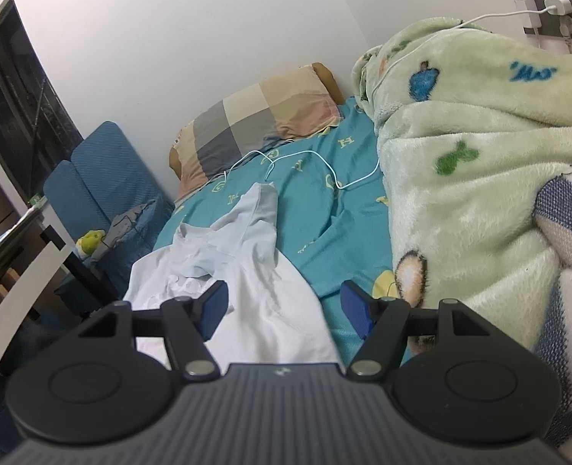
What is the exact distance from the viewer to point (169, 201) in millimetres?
1484

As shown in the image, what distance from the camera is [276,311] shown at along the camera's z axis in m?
0.344

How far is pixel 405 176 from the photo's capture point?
0.785 feet

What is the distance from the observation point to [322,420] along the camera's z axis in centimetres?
4.4

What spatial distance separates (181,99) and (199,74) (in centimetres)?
15.2

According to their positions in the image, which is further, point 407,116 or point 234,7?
point 234,7

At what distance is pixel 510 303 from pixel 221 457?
141mm

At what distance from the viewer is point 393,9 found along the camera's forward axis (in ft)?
2.340

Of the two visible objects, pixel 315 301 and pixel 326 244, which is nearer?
pixel 315 301

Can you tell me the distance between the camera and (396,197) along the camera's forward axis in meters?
0.249

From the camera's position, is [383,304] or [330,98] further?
[330,98]

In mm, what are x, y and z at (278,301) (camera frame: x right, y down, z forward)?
(-10, 89, 360)

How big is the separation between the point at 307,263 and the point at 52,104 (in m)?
1.805

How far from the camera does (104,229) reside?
1.341 m

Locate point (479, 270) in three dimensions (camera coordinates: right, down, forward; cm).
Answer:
(11.2, 2.4, 13.6)

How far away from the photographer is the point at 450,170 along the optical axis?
19.6 cm

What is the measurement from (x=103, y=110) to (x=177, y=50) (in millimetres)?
519

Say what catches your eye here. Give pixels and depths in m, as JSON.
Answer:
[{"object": "blue chair", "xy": [104, 188], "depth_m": 1.310}]
